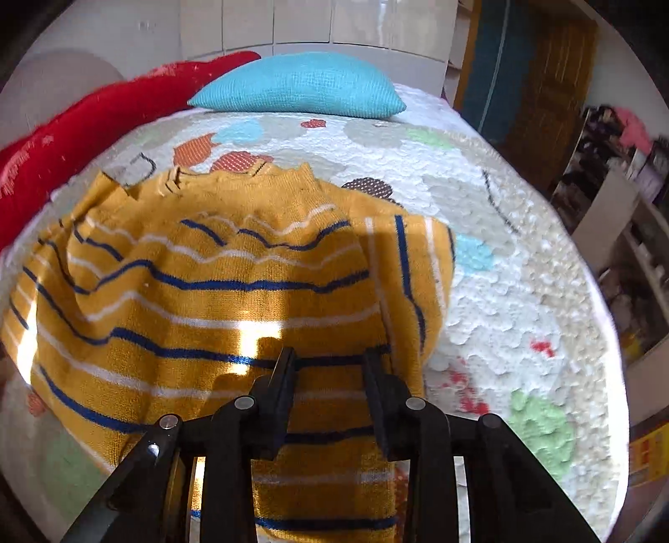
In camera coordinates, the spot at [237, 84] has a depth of 36.8 cm.
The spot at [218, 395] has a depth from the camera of 9.7 cm.
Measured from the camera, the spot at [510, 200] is 24.7 cm away.
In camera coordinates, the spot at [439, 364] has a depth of 13.5 cm.
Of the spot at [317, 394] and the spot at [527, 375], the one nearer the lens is the spot at [317, 394].
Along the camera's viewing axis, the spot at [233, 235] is 14.7 cm out.
